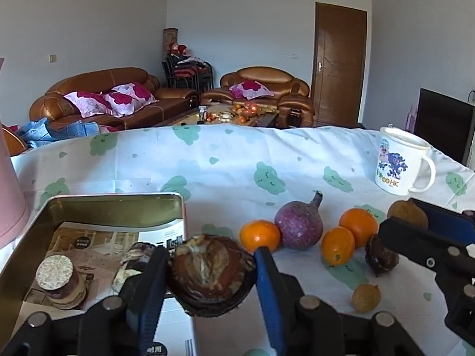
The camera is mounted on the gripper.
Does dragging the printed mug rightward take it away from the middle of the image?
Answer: yes
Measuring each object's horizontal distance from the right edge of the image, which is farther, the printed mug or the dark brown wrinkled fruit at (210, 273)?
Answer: the dark brown wrinkled fruit
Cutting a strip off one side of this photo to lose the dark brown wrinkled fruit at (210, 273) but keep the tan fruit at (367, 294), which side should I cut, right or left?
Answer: left
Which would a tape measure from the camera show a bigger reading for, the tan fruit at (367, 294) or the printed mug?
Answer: the printed mug
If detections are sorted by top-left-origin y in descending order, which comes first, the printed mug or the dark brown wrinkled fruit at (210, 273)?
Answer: the dark brown wrinkled fruit
